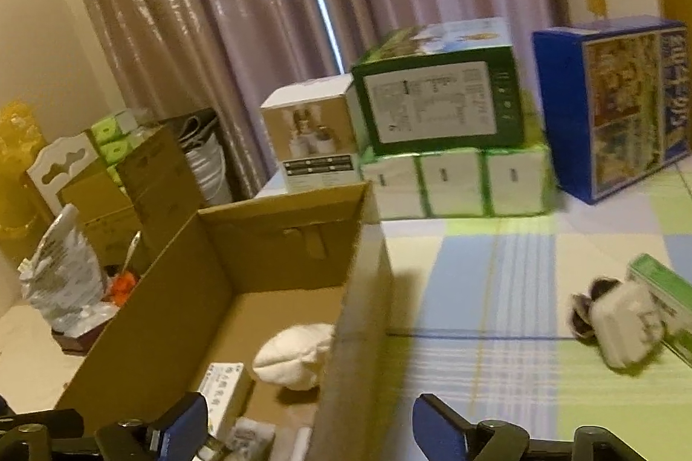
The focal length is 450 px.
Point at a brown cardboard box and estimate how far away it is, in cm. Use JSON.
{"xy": [245, 271], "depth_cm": 56.6}
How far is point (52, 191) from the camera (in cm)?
134.2
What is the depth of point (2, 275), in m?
1.499
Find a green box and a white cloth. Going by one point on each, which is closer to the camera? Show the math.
Green box: at (437, 86), depth ≈ 48.7 cm
White cloth: at (292, 359), depth ≈ 40.3 cm
Depths: 40.3 < 48.7
Closer to the camera: white cloth
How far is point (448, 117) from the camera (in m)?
0.508
